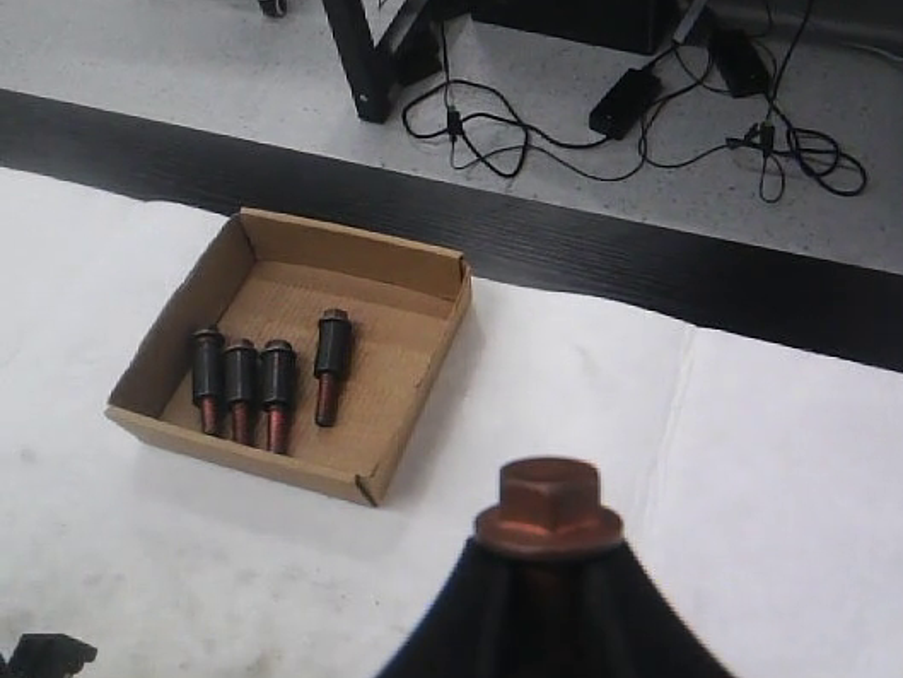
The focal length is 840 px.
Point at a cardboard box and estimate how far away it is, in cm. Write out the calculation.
Location: (413, 381)
Opposite edges: (164, 309), (432, 385)
Span in pixels = √((432 - 164)² + (385 - 309)²) = 279 px
Actual span ≈ 16.6 cm
Depth = focal length × actual span / span in pixels = 840 × 16.6 / 279 = 50.0 cm
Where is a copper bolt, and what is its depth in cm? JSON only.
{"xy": [547, 506], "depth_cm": 10.9}
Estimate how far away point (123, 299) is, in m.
0.55
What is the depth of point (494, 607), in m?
0.09
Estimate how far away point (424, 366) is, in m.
0.51
